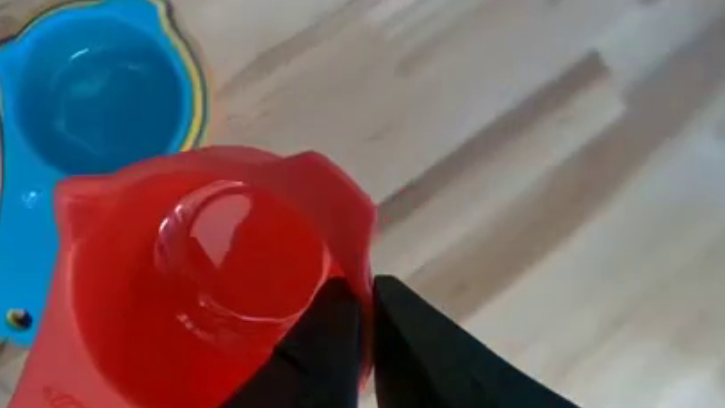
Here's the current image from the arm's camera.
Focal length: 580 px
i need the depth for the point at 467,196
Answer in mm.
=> around 333 mm
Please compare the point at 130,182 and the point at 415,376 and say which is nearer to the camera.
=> the point at 415,376
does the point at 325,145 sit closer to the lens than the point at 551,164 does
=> yes
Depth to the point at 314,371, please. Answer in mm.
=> around 68 mm
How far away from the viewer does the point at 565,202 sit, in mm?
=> around 355 mm
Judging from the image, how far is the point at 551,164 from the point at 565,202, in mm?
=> around 25 mm
